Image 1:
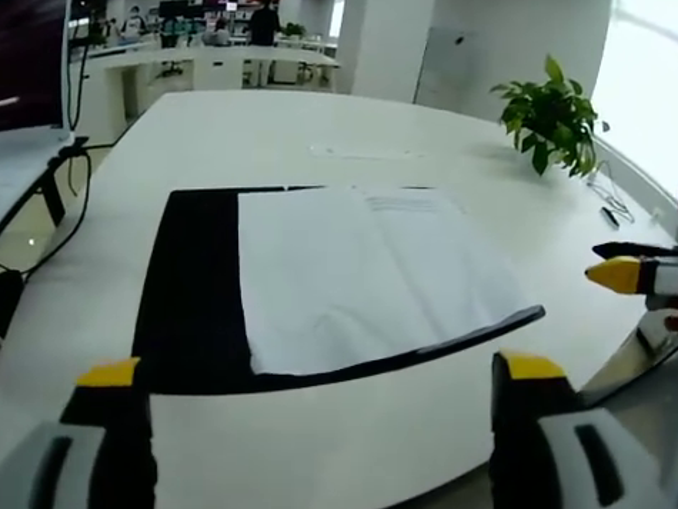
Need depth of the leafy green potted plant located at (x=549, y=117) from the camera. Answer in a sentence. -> The camera is 65.7 centimetres from the leafy green potted plant located at (x=549, y=117).
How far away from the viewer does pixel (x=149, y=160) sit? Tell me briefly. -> Somewhere near 47.4 centimetres.
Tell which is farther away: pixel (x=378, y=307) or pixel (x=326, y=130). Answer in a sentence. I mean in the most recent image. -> Pixel (x=326, y=130) is farther.
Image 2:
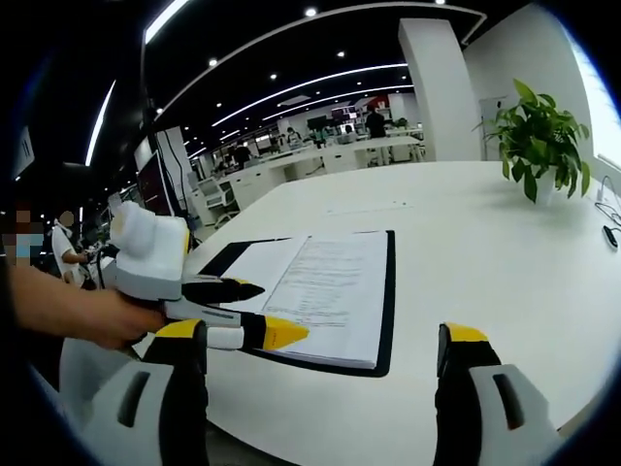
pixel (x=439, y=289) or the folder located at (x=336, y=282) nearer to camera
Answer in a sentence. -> Pixel (x=439, y=289) is the nearer one.
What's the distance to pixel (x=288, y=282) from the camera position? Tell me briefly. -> Close to 35.3 centimetres.
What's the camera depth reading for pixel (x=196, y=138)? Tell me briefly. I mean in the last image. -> 486.4 centimetres from the camera.
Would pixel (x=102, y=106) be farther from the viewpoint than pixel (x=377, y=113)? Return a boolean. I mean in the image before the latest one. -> True
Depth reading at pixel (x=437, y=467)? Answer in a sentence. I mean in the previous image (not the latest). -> The depth is 19.5 centimetres.
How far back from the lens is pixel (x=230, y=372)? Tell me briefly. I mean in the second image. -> Around 21.7 centimetres.
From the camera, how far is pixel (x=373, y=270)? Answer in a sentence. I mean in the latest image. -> It's 33.0 centimetres away.
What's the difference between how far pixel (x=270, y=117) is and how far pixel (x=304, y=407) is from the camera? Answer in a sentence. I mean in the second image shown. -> Pixel (x=270, y=117) is 521.0 centimetres farther back.
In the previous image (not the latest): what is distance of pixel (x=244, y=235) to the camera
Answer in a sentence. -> Pixel (x=244, y=235) sits about 36.7 centimetres away.
